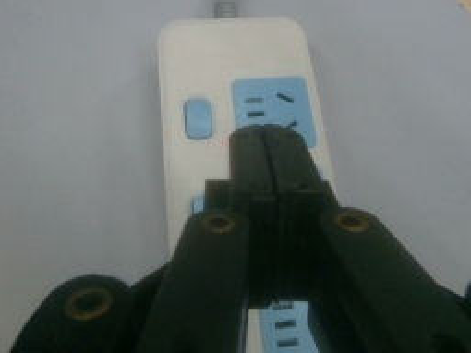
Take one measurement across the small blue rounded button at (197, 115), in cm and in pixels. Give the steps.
True size ~ 1.8 cm
Edge pixels: (196, 98), (200, 138)
Apparent size = sqrt((200 - 196)**2 + (138 - 98)**2) = 40 px
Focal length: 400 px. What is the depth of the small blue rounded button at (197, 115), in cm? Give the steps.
Distance = focal length * true size / apparent size = 400 * 1.8 / 40 = 18.0 cm
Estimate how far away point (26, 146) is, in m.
0.191
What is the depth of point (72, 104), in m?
0.200
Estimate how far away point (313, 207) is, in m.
0.084
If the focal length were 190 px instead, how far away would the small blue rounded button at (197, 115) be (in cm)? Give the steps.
Distance = focal length * true size / apparent size = 190 * 1.8 / 40 = 8.6 cm
